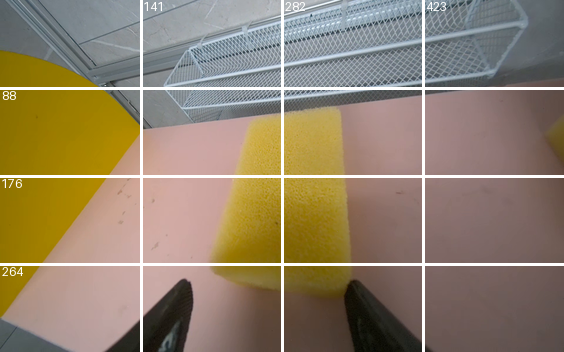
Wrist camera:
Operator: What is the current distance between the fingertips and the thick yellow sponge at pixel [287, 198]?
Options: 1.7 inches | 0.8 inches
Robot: 1.7 inches
